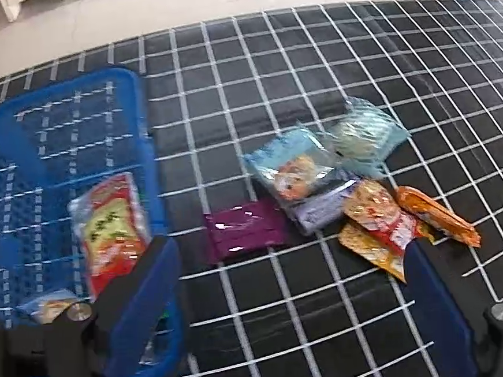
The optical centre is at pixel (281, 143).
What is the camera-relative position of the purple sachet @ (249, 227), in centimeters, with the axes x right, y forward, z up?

-3.8, 33.6, -8.1

